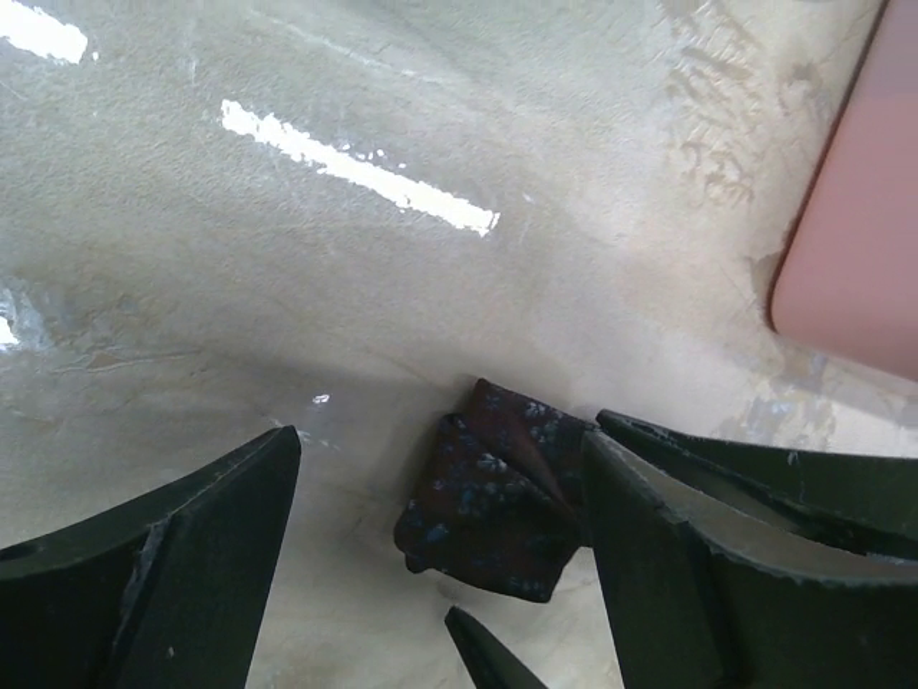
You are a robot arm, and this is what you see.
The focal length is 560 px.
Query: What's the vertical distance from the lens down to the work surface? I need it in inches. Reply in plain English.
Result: It's 6.1 inches up.
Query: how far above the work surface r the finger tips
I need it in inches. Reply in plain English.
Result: The drop is 1.4 inches.
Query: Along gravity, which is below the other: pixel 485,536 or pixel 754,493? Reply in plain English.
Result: Pixel 485,536 is lower.
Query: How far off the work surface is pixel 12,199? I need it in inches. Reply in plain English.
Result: Its height is 0.0 inches.
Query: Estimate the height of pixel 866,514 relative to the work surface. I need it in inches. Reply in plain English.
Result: It's 4.1 inches up.
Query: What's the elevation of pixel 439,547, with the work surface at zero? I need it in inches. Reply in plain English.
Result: It's 1.1 inches up.
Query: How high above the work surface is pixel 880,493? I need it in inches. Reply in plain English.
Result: Its height is 4.1 inches.
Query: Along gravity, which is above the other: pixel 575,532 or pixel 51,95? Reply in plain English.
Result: Pixel 575,532 is higher.
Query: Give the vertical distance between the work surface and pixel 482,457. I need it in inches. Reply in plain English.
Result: It's 0.9 inches up.
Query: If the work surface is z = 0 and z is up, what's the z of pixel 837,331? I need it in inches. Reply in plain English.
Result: It's 1.4 inches up.
